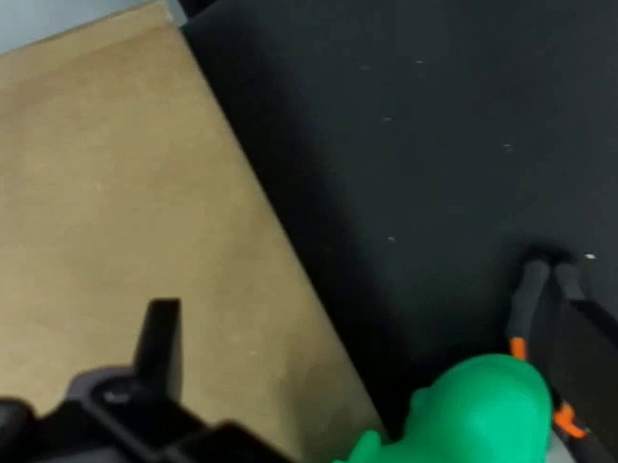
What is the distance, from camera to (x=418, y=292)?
38.2 cm

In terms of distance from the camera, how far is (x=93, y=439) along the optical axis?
0.11 m

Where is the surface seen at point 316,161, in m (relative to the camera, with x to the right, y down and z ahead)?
(0.003, -0.038, 0.376)

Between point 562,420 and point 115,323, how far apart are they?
23.6cm

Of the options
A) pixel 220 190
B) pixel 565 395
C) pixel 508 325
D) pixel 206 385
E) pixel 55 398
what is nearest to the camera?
pixel 565 395

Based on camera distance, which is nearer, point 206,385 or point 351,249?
point 206,385

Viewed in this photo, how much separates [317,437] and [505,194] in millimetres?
153

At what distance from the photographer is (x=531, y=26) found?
0.33 meters

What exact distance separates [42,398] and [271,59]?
207 mm

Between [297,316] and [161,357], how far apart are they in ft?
0.78

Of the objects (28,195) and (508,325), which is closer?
(28,195)

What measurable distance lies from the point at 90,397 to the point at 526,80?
0.28m

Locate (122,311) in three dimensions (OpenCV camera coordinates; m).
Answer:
(-0.079, 0.034, 0.285)

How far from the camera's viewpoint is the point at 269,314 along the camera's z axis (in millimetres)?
345

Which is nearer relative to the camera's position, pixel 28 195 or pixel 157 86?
pixel 28 195

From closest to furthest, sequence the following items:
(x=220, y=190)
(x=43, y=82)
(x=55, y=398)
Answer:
(x=55, y=398) → (x=43, y=82) → (x=220, y=190)

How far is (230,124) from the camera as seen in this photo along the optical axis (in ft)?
1.26

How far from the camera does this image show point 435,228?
36.8 cm

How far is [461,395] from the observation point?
1.146ft

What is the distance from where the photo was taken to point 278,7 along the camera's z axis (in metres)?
0.35

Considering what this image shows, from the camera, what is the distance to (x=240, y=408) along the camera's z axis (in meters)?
0.32

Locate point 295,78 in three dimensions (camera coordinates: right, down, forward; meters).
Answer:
(-0.008, -0.080, 0.365)

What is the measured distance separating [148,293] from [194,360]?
0.125ft
